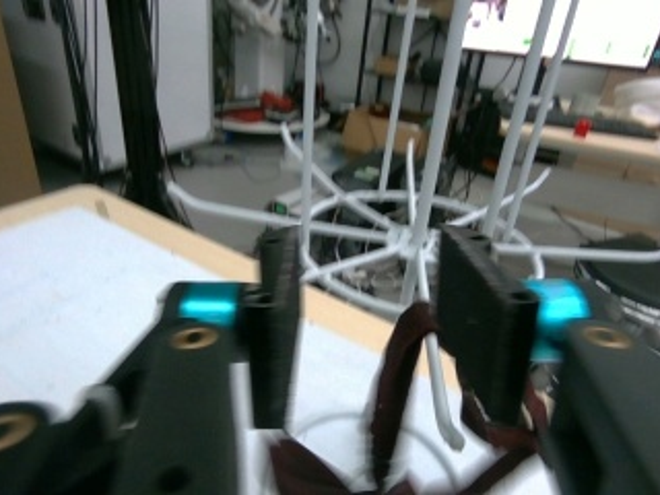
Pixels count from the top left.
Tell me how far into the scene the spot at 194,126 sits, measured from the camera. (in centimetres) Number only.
251.4
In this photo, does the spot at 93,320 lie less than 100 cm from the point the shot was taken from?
Yes.
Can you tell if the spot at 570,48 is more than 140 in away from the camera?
No.
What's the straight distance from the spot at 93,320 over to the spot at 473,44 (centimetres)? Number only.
152.0
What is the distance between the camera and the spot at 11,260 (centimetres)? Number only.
48.2
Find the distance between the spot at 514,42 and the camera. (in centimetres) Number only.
147.9
